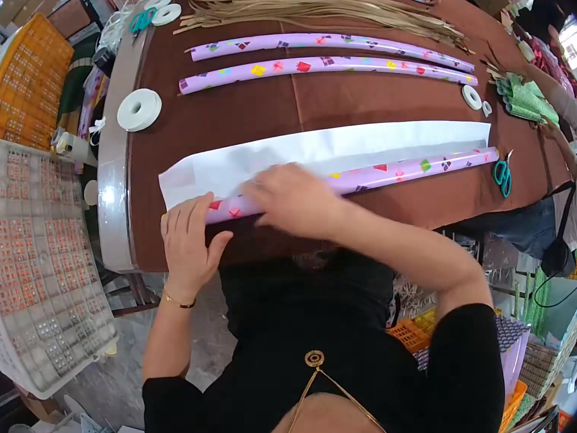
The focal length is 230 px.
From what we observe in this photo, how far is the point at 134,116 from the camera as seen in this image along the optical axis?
0.310 meters

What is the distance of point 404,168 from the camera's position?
1.099 ft

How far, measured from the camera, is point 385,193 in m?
0.347

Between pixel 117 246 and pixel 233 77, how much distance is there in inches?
14.09

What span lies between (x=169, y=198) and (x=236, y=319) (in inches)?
11.90

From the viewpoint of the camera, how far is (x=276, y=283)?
443 mm

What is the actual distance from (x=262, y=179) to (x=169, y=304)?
22.9 centimetres

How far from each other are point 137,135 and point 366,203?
1.351 ft

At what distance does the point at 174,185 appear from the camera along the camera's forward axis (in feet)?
1.060

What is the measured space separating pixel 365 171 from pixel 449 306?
0.758 ft

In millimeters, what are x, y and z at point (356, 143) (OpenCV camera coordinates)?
(111, -118, 352)

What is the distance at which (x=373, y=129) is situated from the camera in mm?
353

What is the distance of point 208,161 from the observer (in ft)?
1.075

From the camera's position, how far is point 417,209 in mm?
362

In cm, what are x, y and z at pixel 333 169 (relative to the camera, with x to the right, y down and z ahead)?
(6.9, -7.0, 33.9)

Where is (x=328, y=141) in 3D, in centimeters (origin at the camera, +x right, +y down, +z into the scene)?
(6.4, -11.8, 35.0)

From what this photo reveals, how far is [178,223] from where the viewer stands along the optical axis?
282 millimetres
